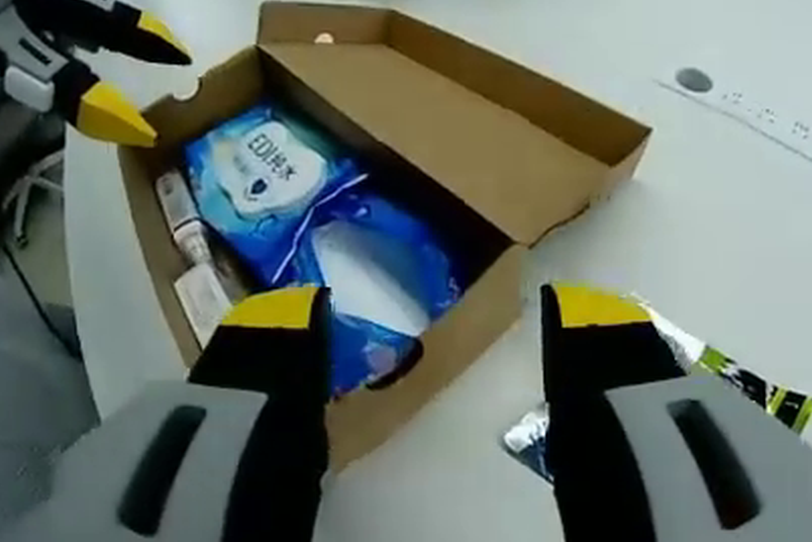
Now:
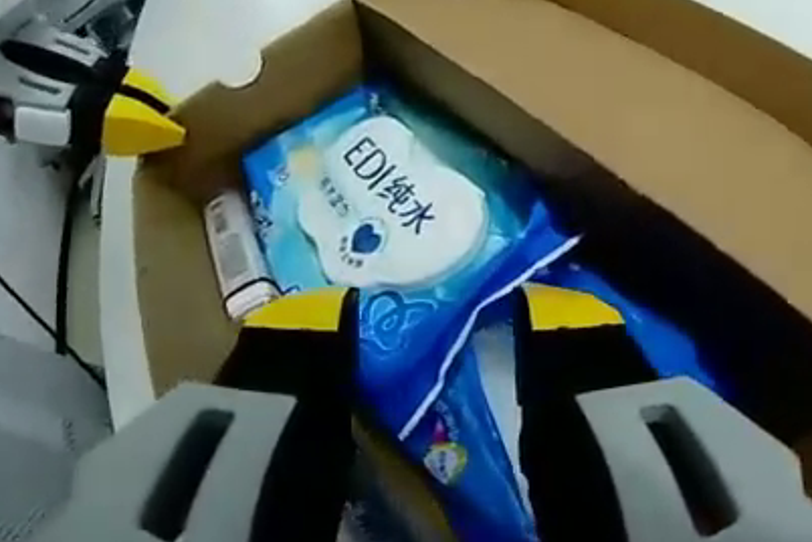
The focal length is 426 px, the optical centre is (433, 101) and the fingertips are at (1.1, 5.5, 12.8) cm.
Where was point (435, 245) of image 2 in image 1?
[296, 187]
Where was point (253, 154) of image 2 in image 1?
[191, 144]
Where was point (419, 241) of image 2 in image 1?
[287, 185]
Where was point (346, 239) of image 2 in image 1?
[247, 188]
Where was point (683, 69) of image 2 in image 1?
[475, 95]
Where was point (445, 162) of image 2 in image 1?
[306, 146]
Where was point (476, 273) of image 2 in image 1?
[314, 196]
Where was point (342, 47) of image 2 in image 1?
[249, 77]
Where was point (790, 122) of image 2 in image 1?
[551, 129]
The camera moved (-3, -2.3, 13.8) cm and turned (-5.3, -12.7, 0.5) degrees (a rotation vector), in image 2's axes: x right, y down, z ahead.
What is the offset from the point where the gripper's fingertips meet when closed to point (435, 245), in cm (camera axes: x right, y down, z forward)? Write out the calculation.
In image 1: (296, 187)
Lens distortion: small
Corrected for the turn = (296, 187) rotated by (5.3, 12.7, -0.5) degrees = (397, 144)
Shift in y = 144 - 245 = -101 px
Pixels from centre = 144 - 101 = 43 px
Depth = (focal length * move down - pixels from centre * move ahead) / shift = (426 * (-2.3) - 43 * 13.8) / (-101) = (-979.8 - 593.4) / (-101) = -1573.2 / (-101) = 15.6 cm
Right of the camera ~ 0.1 cm
Down from the camera ~ 5.4 cm
From the fingertips = (right, down, depth) - fingertips = (0.1, 5.4, 15.6) - (1.1, 5.5, 12.8) = (-1.0, -0.1, 2.8) cm
Between the fingers? no
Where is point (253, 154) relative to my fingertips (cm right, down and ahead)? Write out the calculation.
In image 1: (191, 144)
Lens distortion: too large to triangulate
Depth by eye ~ 23.7 cm
Right of the camera ~ -10.7 cm
Down from the camera ~ 3.1 cm
From the fingertips = (right, down, depth) - fingertips = (-10.7, 3.1, 23.7) - (1.1, 5.5, 12.8) = (-11.8, -2.4, 10.9) cm
Between the fingers? no
